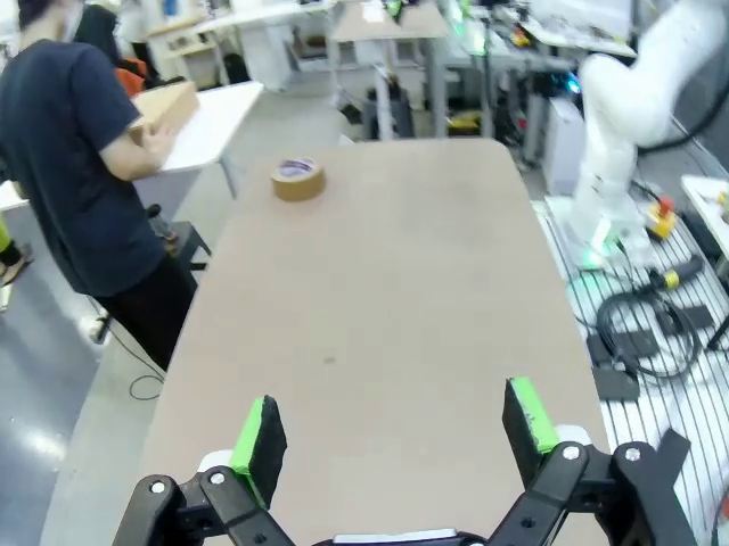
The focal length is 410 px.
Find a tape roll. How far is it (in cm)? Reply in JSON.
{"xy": [300, 181], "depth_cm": 78.2}
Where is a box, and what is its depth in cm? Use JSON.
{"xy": [171, 105], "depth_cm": 112.5}
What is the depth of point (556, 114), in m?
1.990
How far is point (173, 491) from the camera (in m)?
0.090
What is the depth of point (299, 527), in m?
0.394
